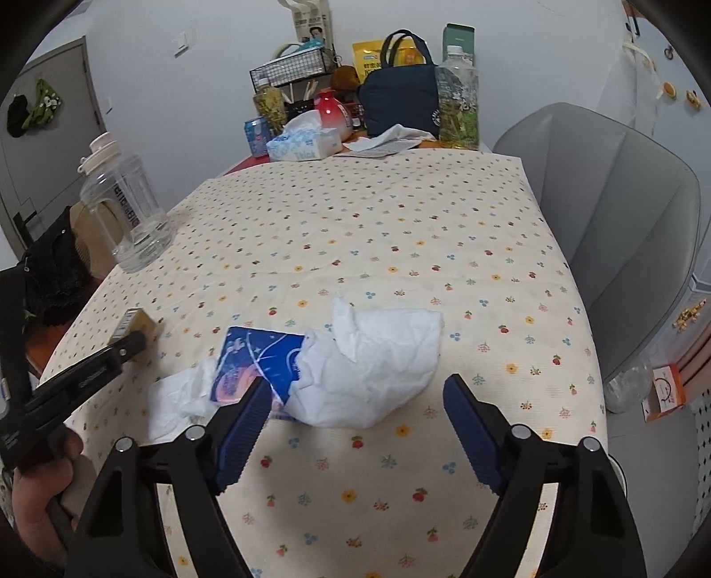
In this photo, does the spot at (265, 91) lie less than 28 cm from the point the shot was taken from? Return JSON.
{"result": false}
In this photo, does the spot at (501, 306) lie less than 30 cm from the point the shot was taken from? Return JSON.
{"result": true}
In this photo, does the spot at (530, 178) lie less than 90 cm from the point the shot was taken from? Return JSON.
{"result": true}
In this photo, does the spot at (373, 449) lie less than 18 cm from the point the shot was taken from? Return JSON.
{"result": true}
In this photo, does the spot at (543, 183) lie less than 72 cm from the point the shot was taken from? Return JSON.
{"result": true}
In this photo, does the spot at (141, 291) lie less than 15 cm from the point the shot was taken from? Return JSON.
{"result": false}
